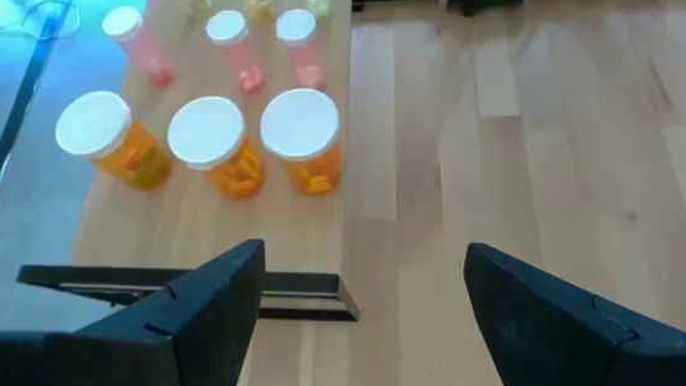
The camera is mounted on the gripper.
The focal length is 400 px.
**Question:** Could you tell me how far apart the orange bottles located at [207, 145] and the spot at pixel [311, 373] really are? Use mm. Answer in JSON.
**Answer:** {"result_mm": 243}

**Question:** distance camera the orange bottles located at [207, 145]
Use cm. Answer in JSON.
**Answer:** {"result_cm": 23.2}

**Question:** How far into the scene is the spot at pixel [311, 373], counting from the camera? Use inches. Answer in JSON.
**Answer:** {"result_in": 14.5}

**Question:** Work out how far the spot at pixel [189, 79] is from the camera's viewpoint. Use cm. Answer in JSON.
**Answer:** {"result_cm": 34.1}

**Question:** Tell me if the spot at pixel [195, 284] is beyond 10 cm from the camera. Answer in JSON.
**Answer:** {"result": false}

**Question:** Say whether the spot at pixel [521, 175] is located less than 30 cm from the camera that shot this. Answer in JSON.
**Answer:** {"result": false}

